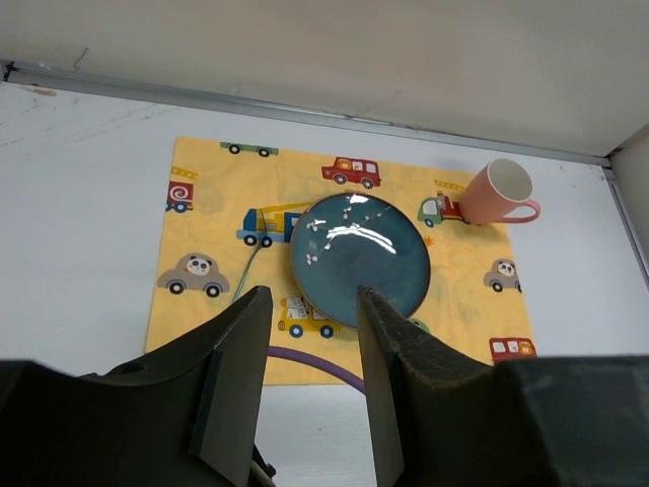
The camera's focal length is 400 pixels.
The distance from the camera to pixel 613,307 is 27.2 inches.
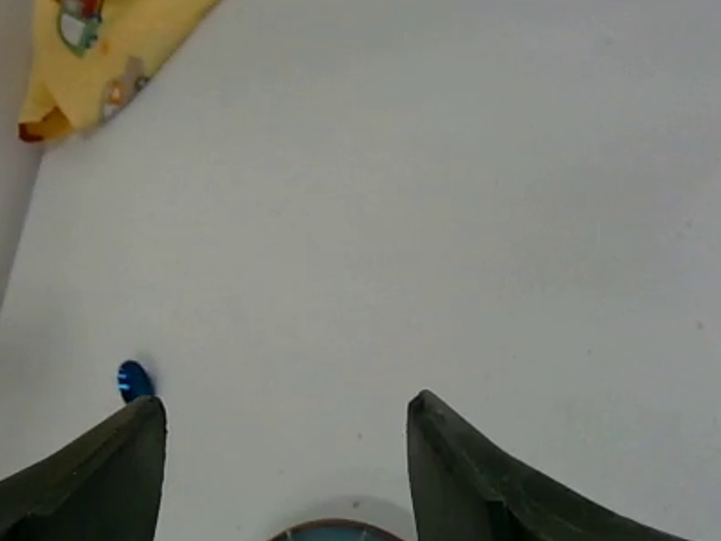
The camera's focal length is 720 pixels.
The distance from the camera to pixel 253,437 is 21.4 inches.
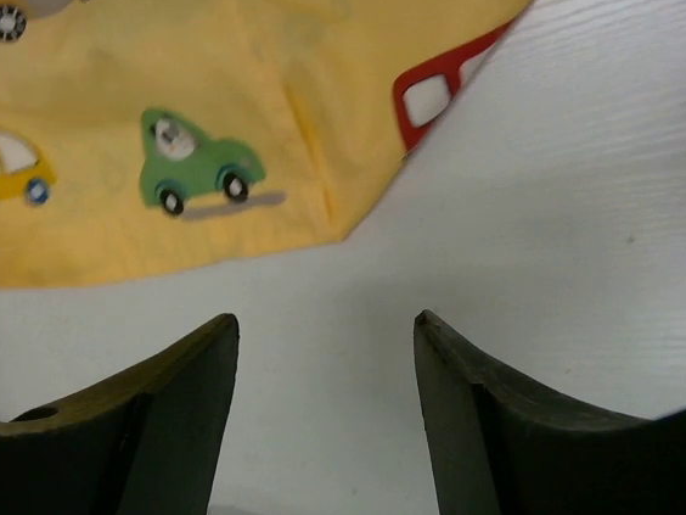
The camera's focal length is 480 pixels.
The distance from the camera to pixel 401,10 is 7.7 inches.
